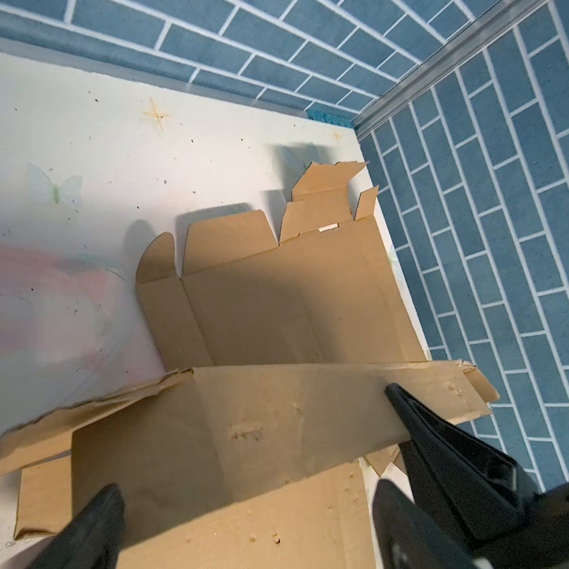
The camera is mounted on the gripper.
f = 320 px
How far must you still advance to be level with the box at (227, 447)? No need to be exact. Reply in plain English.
17 mm in the pointing direction.
